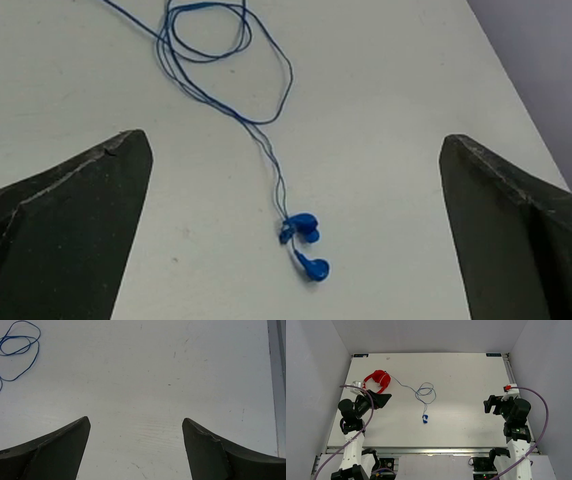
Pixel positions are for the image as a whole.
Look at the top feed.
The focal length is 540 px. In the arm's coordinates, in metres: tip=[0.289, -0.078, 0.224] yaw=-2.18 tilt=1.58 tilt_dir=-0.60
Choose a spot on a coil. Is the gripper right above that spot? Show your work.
Coil: pixel (166, 36)
Spot straight below the gripper: (42, 314)
Gap right in the image ~ 0.024 m
Gap up in the image ~ 0.213 m
Image right, in the arm's axes = (cos(yaw), sin(yaw)) = (cos(-2.18), sin(-2.18)) = (-0.572, -0.820)
Image up, in the arm's axes = (-sin(yaw), cos(yaw)) = (0.820, -0.572)
Move = gap right * image right + gap up * image up = 0.024 * (-0.572, -0.820) + 0.213 * (0.820, -0.572) = (0.161, -0.142) m
New position = tip + move = (0.289, -0.078) + (0.161, -0.142) = (0.450, -0.220) m
Length of the move = sqrt(0.161**2 + (-0.142)**2) = 0.215 m
Lined up (within 0.02 m)? 0.215 >= 0.02, so no
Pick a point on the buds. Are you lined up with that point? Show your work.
Buds: pixel (317, 270)
Spot straight below the gripper: (42, 314)
Gap right in the image ~ 0.178 m
Gap up in the image ~ 0.065 m
Image right, in the arm's axes = (cos(yaw), sin(yaw)) = (cos(-2.18), sin(-2.18)) = (-0.572, -0.820)
Image up, in the arm's axes = (-sin(yaw), cos(yaw)) = (0.820, -0.572)
Move = gap right * image right + gap up * image up = 0.178 * (-0.572, -0.820) + 0.065 * (0.820, -0.572) = (-0.049, -0.183) m
New position = tip + move = (0.289, -0.078) + (-0.049, -0.183) = (0.240, -0.261) m
Length of the move = sqrt((-0.049)**2 + (-0.183)**2) = 0.189 m
Lined up (within 0.02 m)? 0.189 >= 0.02, so no
